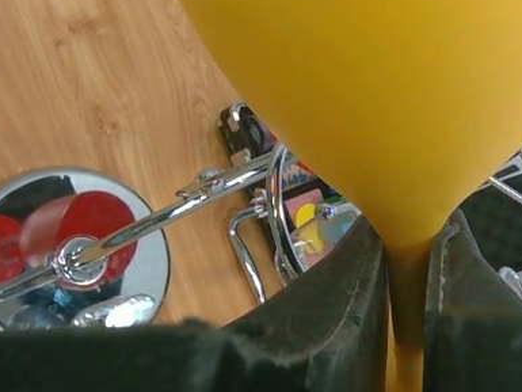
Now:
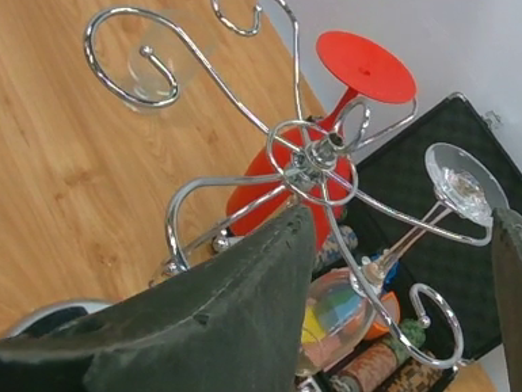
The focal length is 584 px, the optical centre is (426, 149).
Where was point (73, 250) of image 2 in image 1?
[71, 108]
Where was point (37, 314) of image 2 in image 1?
[26, 176]
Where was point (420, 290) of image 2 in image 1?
hidden
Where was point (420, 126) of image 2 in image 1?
hidden
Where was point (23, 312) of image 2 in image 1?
[10, 172]
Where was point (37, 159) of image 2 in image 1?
out of view
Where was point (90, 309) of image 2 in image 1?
[84, 180]
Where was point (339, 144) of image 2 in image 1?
moved
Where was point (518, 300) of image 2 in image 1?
on the gripper
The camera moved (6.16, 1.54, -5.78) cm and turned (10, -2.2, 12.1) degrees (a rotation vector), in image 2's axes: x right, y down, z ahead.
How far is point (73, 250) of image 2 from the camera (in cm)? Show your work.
Same point in image 1: (71, 108)
Lens distortion: small
With the camera's turn undone = (71, 108) rotated by (-10, 2.2, -12.1) degrees = (106, 282)
Parallax in x = 106 - 73 = 33 px
Pixels from centre = 106 - 426 = -320 px
Depth = (focal length * move right - pixels from centre * move ahead) / parallax = (584 * 6.16 - (-320) * (-5.78)) / 33 = (3597.44 - 1849.6) / 33 = 1747.84 / 33 = 53.0 cm
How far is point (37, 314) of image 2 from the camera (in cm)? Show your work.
Same point in image 1: (26, 176)
Lens distortion: too large to triangulate
Estimated depth ~ 45.7 cm
